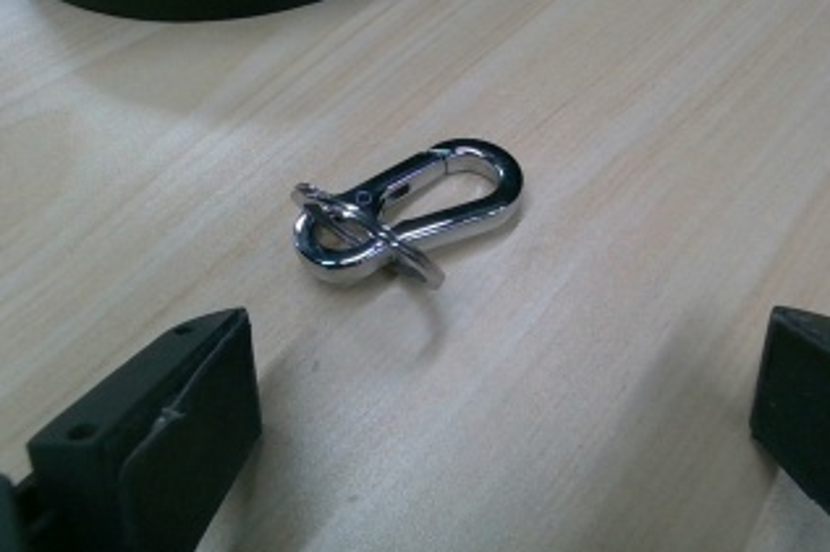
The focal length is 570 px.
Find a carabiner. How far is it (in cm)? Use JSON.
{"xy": [378, 244], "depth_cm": 10.7}
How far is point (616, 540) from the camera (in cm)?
9.0
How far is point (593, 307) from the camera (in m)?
0.11
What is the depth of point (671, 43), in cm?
14.6
